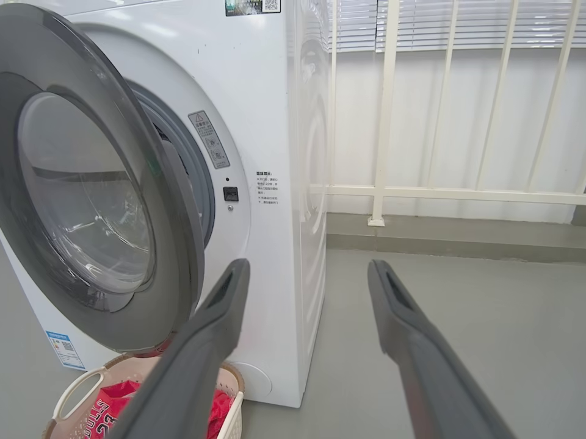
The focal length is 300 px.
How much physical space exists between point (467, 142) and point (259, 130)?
1260 mm

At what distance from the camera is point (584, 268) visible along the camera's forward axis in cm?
112.2

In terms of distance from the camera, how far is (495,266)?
1.177m

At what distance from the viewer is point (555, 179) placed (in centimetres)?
131.5

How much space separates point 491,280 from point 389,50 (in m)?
0.948

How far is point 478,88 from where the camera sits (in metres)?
1.270

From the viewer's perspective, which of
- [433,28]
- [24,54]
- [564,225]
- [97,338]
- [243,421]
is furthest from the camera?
[564,225]

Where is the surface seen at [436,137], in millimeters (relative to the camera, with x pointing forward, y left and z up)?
(1262, -598, 342)

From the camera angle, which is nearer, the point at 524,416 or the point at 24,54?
the point at 24,54

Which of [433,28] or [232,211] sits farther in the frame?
[433,28]

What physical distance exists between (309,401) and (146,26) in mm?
745

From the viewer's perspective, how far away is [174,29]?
0.398m

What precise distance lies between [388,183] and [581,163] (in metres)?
0.848

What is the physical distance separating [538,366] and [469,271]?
473 millimetres

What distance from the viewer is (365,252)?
1.329 metres

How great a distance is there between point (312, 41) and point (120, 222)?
47.0 cm

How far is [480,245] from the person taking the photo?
3.999ft

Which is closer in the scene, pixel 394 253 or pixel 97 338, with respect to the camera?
pixel 97 338

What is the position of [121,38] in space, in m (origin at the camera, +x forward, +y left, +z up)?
(0.426, 0.236, 0.249)

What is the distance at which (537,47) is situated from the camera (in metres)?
1.174

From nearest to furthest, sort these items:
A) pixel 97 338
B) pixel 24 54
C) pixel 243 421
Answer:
pixel 24 54 → pixel 97 338 → pixel 243 421

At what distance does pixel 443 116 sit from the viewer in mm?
1242

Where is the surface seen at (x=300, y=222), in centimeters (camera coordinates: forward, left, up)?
(50.7, -1.2, -0.6)
